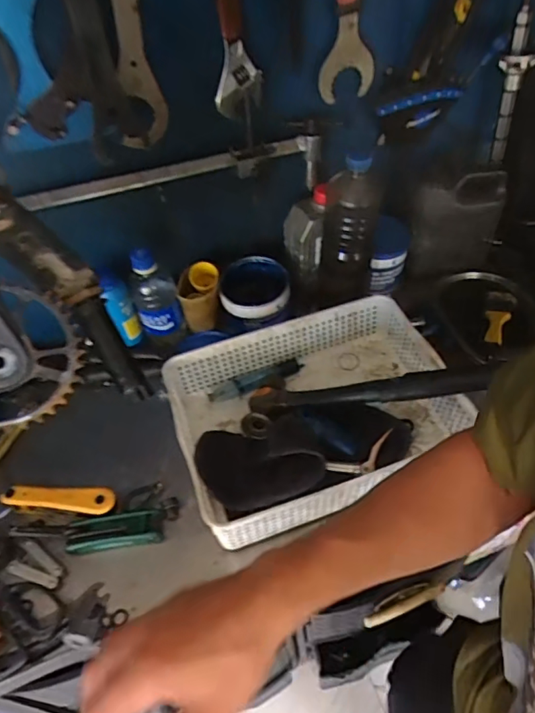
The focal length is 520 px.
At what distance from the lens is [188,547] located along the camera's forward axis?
1.988ft

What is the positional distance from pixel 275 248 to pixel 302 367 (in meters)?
0.189

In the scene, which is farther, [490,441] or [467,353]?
[467,353]

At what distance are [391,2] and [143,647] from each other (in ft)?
2.112

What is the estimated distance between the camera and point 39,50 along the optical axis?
509mm

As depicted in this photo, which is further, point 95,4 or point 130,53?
point 130,53

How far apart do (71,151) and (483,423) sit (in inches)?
20.23

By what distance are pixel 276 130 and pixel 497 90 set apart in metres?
0.320

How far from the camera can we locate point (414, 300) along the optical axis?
2.692ft

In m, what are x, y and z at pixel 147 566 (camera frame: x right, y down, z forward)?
(-0.133, 0.234, 0.597)

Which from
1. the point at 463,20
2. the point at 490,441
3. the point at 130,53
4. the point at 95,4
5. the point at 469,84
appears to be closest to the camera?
the point at 490,441

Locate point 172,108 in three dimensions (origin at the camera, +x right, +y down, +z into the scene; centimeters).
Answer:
(-11.0, -28.9, 59.3)

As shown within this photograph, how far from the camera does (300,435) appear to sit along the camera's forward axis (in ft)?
2.020

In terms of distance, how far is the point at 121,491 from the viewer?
0.656 metres

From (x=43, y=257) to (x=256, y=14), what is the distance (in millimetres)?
362

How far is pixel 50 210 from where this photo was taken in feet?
1.998

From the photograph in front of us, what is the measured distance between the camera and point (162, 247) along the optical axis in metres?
0.752

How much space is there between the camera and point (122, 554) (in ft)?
2.003

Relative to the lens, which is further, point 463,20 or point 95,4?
point 463,20

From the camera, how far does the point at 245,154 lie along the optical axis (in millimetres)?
651

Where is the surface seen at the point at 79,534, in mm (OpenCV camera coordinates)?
(-211, 200, 606)

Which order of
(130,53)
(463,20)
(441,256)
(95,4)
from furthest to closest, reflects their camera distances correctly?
1. (441,256)
2. (463,20)
3. (130,53)
4. (95,4)

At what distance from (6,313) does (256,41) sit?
41.4cm
